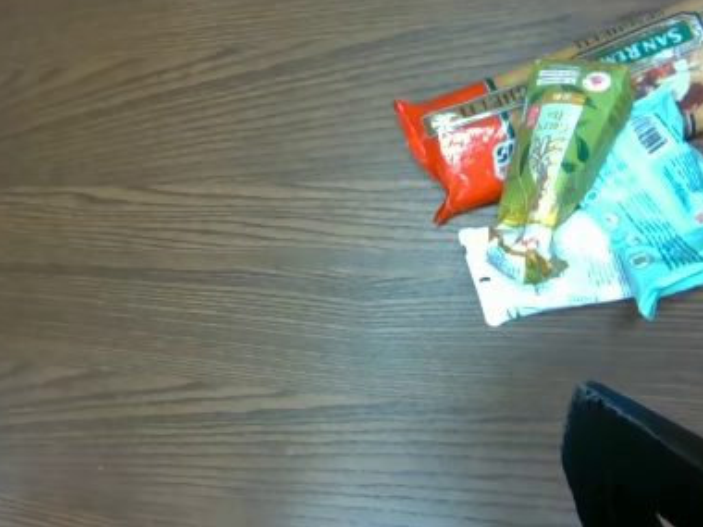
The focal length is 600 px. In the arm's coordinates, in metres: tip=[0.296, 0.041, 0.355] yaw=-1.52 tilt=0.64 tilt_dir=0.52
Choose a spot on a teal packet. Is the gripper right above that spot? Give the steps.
Teal packet: pixel (685, 226)
Spot straight below the gripper: (434, 305)
Gap right in the image ≈ 0.144 m
Gap up in the image ≈ 0.049 m
Image right, in the arm's axes = (cos(yaw), sin(yaw)) = (cos(-1.52), sin(-1.52)) = (0.051, -0.999)
Image up, in the arm's axes = (-sin(yaw), cos(yaw)) = (0.999, 0.051)
Move = gap right × image right + gap up × image up = 0.144 × (0.051, -0.999) + 0.049 × (0.999, 0.051) = (0.056, -0.141) m
Target = tip + move = (0.296, 0.041) + (0.056, -0.141) = (0.352, -0.100) m
Distance to move = √(0.056² + (-0.141)²) = 0.152 m
Lined up (within 0.02 m)? 0.152 ≥ 0.02, so no
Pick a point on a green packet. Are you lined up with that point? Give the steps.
Green packet: pixel (578, 104)
Spot straight below the gripper: (434, 305)
Gap right in the image ≈ 0.090 m
Gap up in the image ≈ 0.119 m
Image right, in the arm's axes = (cos(yaw), sin(yaw)) = (cos(-1.52), sin(-1.52)) = (0.051, -0.999)
Image up, in the arm's axes = (-sin(yaw), cos(yaw)) = (0.999, 0.051)
Move = gap right × image right + gap up × image up = 0.090 × (0.051, -0.999) + 0.119 × (0.999, 0.051) = (0.123, -0.084) m
Target = tip + move = (0.296, 0.041) + (0.123, -0.084) = (0.419, -0.043) m
Distance to move = √(0.123² + (-0.084)²) = 0.149 m
Lined up (within 0.02 m)? 0.149 ≥ 0.02, so no
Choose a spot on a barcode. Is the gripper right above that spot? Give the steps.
Barcode: pixel (648, 128)
Spot straight below the gripper: (434, 305)
Gap right in the image ≈ 0.132 m
Gap up in the image ≈ 0.108 m
Image right, in the arm's axes = (cos(yaw), sin(yaw)) = (cos(-1.52), sin(-1.52)) = (0.051, -0.999)
Image up, in the arm's axes = (-sin(yaw), cos(yaw)) = (0.999, 0.051)
Move = gap right × image right + gap up × image up = 0.132 × (0.051, -0.999) + 0.108 × (0.999, 0.051) = (0.115, -0.126) m
Target = tip + move = (0.296, 0.041) + (0.115, -0.126) = (0.411, -0.085) m
Distance to move = √(0.115² + (-0.126)²) = 0.171 m
Lined up (within 0.02 m)? 0.171 ≥ 0.02, so no
